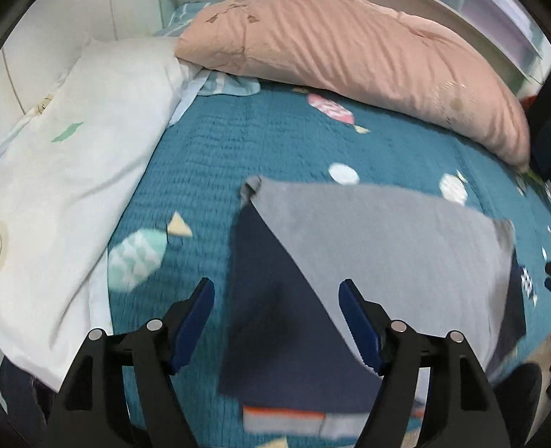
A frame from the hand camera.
The straight-line distance between the surface at (432,81) and the teal quilted bedspread at (259,145) is 14.7 inches.
The camera is separated from the teal quilted bedspread at (259,145) by 11.7 inches.
The surface at (109,159) sits 8.1 inches from the camera.
The distance separating the surface at (419,321) and the surface at (147,167) is roughly 15.3 inches.
In this image, the depth of the surface at (261,246) is roughly 8.0 inches.
In this image, the surface at (147,167) is behind the surface at (317,339) by roughly 4.1 inches.
